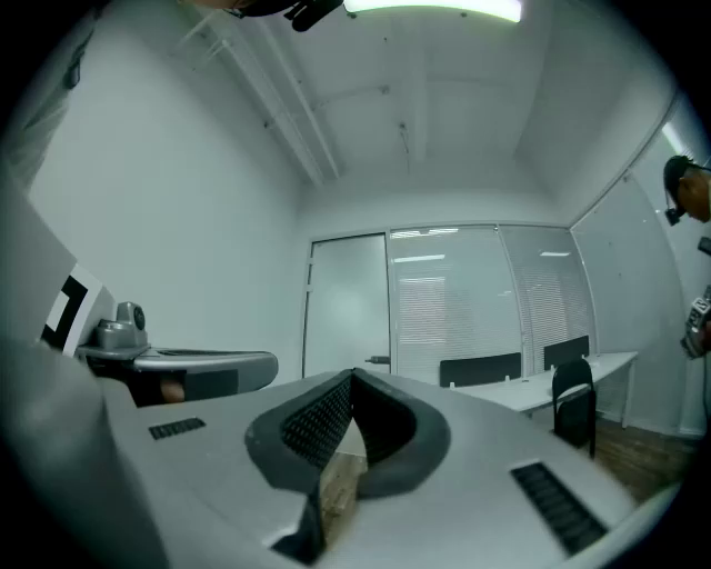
In this photo, does the spot at pixel 316,162 lie less than 13 feet from the point the shot was taken from?

Yes

Now find how far the spot at pixel 223,183 is from the spot at pixel 301,259. [feet] Roughly is fine. Write numbers in words.

Four feet

How far off is the spot at pixel 271,289 from the spot at pixel 291,243, in feet? Roughly is fine. Write numbers in words.

Two feet

